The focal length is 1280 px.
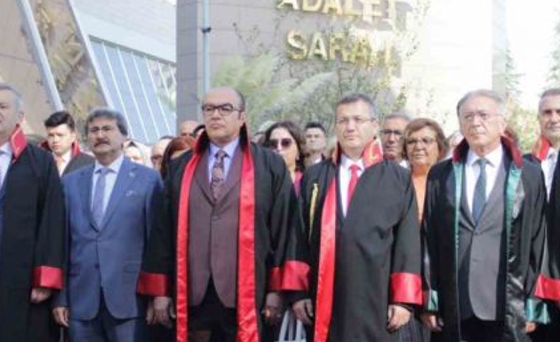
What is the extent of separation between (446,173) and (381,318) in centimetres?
93

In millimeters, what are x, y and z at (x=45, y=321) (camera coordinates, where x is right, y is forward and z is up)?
(-1401, 7623, -900)

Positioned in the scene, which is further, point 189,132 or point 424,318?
point 189,132

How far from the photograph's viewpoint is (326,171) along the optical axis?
288 inches

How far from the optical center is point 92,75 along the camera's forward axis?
887 inches

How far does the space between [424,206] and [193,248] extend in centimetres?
137

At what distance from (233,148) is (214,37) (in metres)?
30.0

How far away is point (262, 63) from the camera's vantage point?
28.0 metres

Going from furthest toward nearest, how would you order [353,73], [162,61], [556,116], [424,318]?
[162,61]
[353,73]
[556,116]
[424,318]

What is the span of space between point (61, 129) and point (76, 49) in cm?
1240

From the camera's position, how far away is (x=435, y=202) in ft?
24.1

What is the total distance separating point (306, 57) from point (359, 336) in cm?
3064

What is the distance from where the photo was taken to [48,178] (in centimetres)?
771

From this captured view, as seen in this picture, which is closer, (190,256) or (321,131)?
(190,256)

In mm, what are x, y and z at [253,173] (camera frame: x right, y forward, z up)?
(-153, 7351, -15)

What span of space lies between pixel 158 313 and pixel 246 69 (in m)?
20.4

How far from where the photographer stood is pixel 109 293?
7676 millimetres

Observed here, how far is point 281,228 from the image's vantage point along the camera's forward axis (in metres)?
7.36

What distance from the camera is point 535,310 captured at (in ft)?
23.5

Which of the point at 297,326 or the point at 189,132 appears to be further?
the point at 189,132

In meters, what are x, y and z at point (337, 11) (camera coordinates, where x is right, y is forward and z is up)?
(1.73, 38.55, 4.82)

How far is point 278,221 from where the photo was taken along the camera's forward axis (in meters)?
7.38

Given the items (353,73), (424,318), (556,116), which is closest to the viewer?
(424,318)
